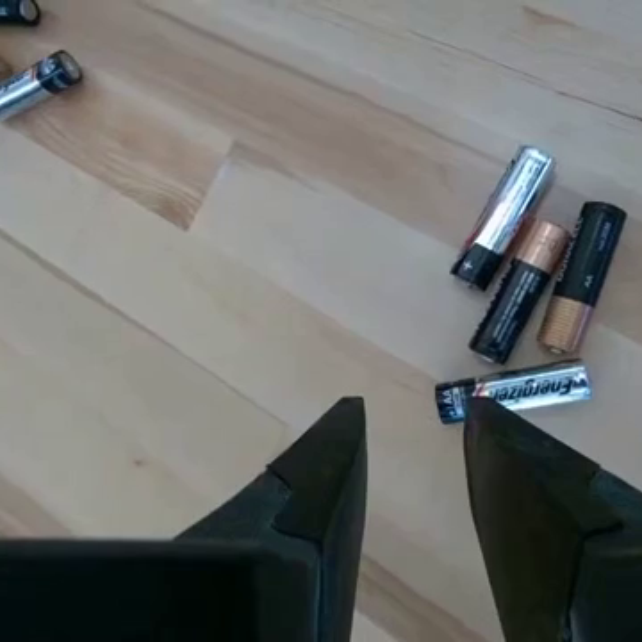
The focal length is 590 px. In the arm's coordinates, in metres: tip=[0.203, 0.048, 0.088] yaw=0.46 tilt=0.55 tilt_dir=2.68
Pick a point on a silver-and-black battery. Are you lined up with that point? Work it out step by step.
Silver-and-black battery: at (514, 391)
Where the gripper would land: (485, 399)
Gap right in the picture ≈ 0.011 m
Gap up in the picture ≈ 0.004 m
Picture right, in the arm's axes = (cos(yaw), sin(yaw)) = (cos(0.46), sin(0.46)) = (0.896, 0.444)
Picture up, in the arm's axes = (-sin(yaw), cos(yaw)) = (-0.444, 0.896)
Move = gap right · picture right + gap up · picture up = 0.011 · (0.896, 0.444) + 0.004 · (-0.444, 0.896) = (0.008, 0.008) m
New position = tip + move = (0.203, 0.048) + (0.008, 0.008) = (0.211, 0.056) m
Distance to move = √(0.008² + 0.008²) = 0.011 m
Lined up (within 0.02 m)? 0.011 < 0.02, so yes
